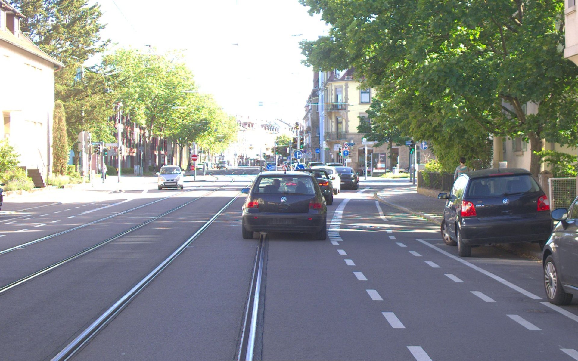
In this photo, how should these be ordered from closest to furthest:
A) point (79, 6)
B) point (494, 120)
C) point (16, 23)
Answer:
point (494, 120), point (16, 23), point (79, 6)

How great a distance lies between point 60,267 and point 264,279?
11.6 feet

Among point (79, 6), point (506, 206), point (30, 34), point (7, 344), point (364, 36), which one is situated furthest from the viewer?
point (79, 6)

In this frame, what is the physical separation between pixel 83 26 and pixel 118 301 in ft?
184

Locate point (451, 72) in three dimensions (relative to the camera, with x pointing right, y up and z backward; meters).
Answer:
(4.01, 2.55, -25.26)

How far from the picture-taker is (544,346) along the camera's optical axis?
8.90 m

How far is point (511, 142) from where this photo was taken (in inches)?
1388

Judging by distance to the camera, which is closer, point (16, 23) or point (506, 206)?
point (506, 206)

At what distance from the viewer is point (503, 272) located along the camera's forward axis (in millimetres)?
15169

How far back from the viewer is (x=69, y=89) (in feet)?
216

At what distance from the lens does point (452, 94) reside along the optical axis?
2977cm

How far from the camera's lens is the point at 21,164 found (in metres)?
46.4

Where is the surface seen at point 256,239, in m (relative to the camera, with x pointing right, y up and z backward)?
(-0.60, -1.23, -20.50)

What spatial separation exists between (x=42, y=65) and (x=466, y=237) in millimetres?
44295

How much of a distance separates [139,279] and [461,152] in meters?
28.0

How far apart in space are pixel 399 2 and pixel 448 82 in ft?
8.44

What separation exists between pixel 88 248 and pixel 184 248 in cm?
177

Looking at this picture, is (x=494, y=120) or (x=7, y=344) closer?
(x=7, y=344)

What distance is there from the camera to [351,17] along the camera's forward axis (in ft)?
96.0

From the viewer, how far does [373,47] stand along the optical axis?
2765 centimetres

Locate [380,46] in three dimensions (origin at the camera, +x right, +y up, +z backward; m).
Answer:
(2.42, 3.36, -26.86)

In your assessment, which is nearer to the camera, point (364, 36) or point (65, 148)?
point (364, 36)

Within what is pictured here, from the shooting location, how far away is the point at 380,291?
41.1 ft
